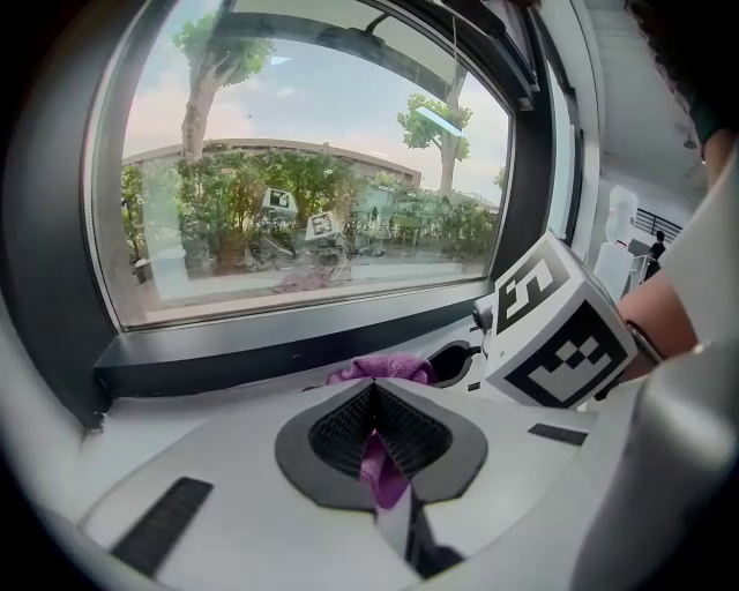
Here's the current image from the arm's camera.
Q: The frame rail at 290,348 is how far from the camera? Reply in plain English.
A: It's about 18.0 centimeters away.
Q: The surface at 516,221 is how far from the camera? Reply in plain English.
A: It's about 39.9 centimeters away.
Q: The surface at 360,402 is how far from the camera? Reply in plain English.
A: It's about 8.6 centimeters away.
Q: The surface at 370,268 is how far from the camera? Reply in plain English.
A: It's about 30.7 centimeters away.
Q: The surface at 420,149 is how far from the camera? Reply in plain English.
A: It's about 25.7 centimeters away.
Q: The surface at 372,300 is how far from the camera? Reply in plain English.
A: It's about 28.8 centimeters away.
